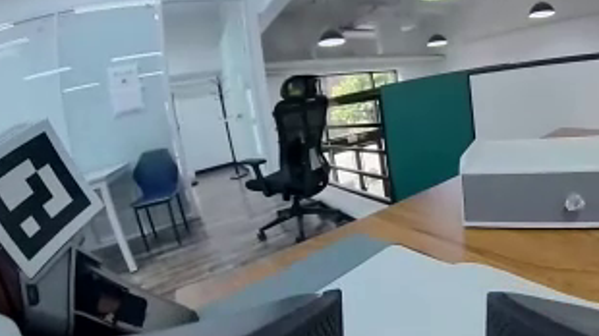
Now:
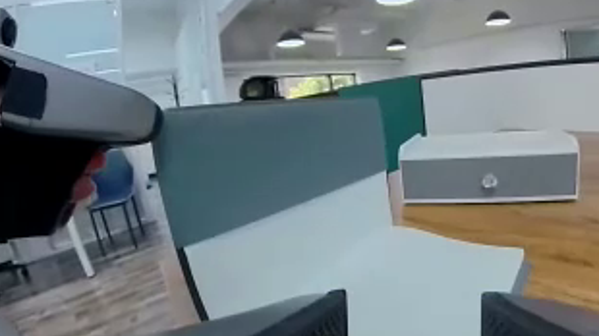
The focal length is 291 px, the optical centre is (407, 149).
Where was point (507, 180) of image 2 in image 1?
[595, 201]
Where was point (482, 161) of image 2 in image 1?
[563, 177]
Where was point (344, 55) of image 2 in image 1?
[385, 52]
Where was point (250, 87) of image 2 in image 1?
[291, 87]
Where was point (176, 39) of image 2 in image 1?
[220, 41]
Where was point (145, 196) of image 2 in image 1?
[191, 192]
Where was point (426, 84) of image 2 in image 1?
[474, 80]
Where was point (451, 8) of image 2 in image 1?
[492, 1]
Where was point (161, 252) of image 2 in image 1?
[205, 248]
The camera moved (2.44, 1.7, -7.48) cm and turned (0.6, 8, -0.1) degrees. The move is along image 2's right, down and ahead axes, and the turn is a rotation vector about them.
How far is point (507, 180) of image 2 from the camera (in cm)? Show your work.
In image 1: (595, 201)
Lens distortion: too large to triangulate
Depth by eye ≈ 37.5 cm
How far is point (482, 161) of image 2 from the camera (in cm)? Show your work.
In image 1: (563, 177)
Lens distortion: too large to triangulate
Depth by eye ≈ 37.8 cm
